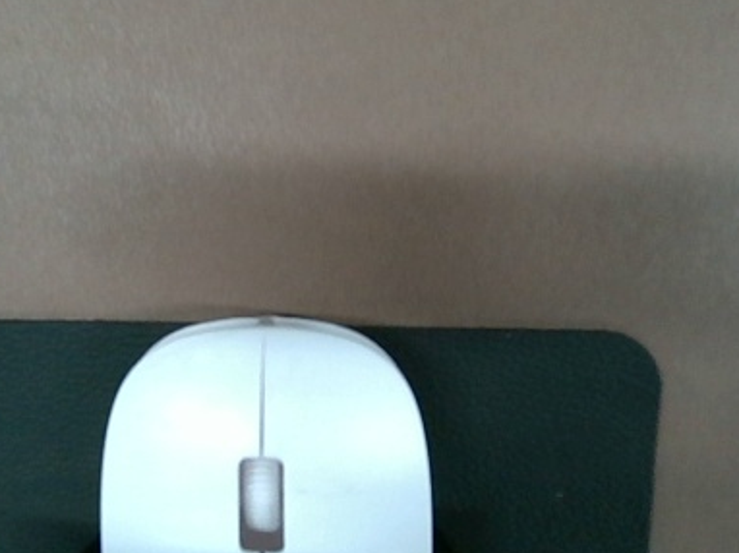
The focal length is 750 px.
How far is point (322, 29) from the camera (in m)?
0.14
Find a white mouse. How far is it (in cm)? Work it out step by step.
Pixel: (266, 480)
Edges: (101, 533), (430, 533)
Span in pixels = 430 - 101 = 329 px
Physical span ~ 5.6 cm
Depth = focal length * physical span / span in pixels = 750 * 5.6 / 329 = 12.8 cm
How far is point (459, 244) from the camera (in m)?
0.14
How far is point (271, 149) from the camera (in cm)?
14.2
